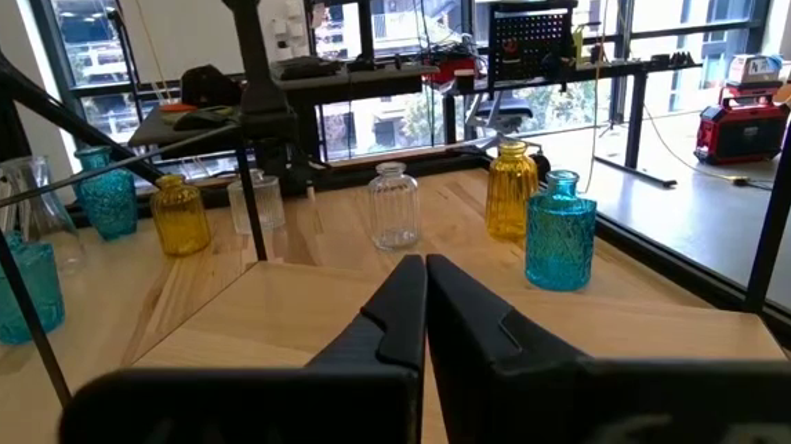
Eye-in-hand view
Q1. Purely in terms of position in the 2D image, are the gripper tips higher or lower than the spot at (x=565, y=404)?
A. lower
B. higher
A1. B

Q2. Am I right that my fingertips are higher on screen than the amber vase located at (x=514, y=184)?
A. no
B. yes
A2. A

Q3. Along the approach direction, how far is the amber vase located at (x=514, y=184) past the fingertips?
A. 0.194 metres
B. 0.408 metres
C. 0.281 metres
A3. B

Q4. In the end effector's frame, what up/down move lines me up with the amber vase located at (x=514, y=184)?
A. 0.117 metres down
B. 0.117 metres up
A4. A

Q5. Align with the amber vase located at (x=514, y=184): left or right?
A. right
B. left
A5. A

